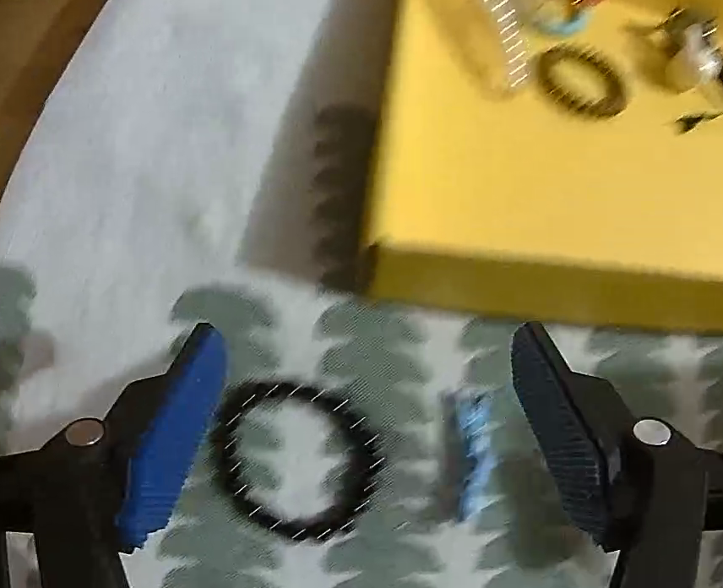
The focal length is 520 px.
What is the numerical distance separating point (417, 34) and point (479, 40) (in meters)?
0.04

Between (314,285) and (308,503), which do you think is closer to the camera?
(308,503)

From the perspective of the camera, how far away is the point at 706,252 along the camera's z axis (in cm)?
23.3

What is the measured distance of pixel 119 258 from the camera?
0.715 ft

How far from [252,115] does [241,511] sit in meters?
0.18

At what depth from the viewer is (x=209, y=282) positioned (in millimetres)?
214

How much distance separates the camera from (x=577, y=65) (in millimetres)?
272

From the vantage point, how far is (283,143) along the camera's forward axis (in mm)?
235

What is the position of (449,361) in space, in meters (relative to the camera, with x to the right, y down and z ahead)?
(0.037, 0.029, 0.220)

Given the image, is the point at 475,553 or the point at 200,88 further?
the point at 200,88

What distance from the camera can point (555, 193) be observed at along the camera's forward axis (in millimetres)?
239

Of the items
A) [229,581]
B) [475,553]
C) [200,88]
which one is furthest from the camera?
[200,88]

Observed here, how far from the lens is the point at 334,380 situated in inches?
8.26

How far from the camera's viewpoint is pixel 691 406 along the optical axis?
22.0 cm

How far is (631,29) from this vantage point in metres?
0.29

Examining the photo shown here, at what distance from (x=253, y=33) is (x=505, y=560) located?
0.949 feet

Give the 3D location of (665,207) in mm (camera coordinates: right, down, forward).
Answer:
(162, -40, 242)

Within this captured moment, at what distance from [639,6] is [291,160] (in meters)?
0.29

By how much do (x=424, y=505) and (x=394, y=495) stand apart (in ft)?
0.04

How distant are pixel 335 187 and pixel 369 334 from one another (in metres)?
0.07

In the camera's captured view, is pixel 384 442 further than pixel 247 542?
Yes

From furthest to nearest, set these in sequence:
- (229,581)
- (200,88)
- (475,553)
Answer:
(200,88), (475,553), (229,581)

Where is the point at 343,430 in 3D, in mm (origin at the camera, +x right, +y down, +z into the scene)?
(-7, 55, 206)
